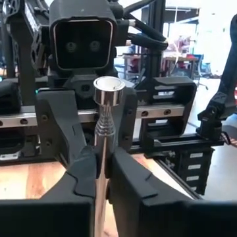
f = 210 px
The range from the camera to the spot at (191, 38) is 5.00 metres.
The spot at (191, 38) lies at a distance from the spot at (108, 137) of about 5.45 metres.
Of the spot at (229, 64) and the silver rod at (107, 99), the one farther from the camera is the spot at (229, 64).
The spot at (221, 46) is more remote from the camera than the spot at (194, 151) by 4.00 metres.
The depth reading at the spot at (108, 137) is 0.09 metres.
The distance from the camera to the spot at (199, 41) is 4.97 metres.
